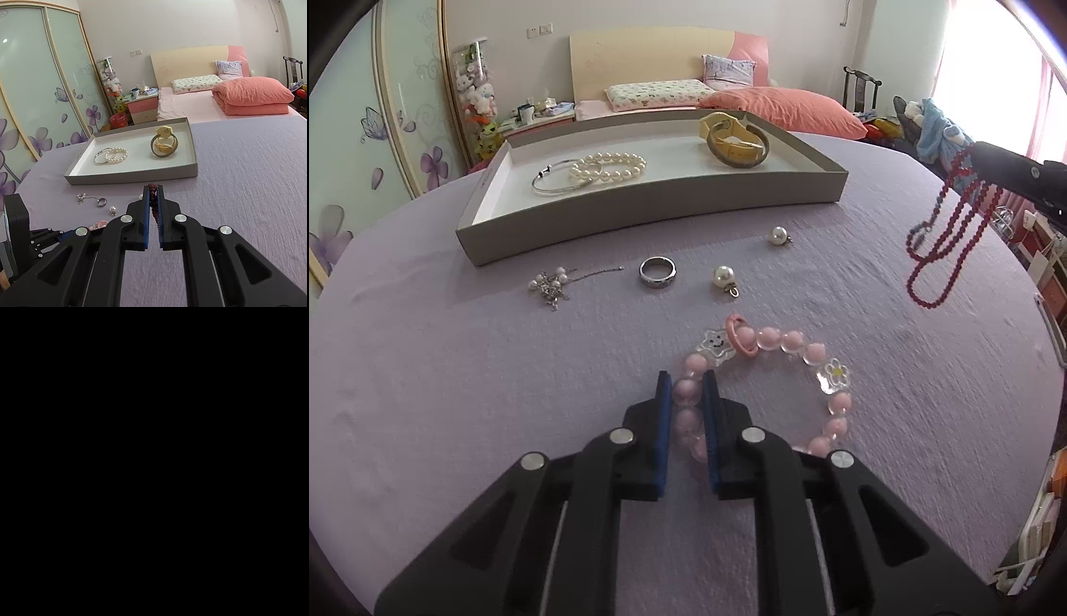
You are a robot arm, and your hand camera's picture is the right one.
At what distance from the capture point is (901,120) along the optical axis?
1260mm

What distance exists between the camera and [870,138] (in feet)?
5.209

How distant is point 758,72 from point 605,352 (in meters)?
2.487

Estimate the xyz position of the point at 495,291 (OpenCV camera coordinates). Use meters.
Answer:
(-0.126, -0.011, 0.161)

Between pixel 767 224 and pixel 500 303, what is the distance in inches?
7.81

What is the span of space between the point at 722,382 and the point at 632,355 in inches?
1.78

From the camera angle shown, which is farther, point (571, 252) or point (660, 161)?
point (660, 161)

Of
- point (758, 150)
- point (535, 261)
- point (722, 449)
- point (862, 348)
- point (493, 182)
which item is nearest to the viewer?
point (722, 449)

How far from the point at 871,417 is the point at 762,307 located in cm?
8.8

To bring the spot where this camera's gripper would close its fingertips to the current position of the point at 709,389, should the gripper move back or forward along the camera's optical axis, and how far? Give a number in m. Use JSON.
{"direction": "back", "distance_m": 0.025}

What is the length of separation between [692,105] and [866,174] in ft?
5.136

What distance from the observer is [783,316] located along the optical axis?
0.159 meters

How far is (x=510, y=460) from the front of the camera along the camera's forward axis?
0.332ft

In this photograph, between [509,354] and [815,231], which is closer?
[509,354]

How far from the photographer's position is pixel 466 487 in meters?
0.088

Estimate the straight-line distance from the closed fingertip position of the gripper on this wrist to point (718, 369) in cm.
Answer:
1.8

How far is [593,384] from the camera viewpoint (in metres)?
0.130

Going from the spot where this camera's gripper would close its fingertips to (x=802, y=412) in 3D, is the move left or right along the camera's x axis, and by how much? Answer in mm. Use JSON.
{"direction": "right", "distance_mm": 55}

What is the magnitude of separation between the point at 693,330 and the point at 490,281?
14.2cm

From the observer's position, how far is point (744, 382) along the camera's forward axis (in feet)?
0.437

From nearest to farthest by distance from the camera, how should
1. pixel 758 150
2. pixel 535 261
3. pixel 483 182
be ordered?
pixel 535 261 → pixel 483 182 → pixel 758 150

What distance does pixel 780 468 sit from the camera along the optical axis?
63 millimetres

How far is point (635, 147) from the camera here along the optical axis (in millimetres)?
296

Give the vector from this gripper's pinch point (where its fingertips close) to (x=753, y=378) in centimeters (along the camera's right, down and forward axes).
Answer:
(3.2, -0.2, 0.4)

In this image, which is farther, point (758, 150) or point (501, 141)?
point (501, 141)

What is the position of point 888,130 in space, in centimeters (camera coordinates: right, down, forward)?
(149.4, -131.9, 145.1)

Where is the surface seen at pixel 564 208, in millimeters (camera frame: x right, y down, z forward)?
(-79, -65, 169)
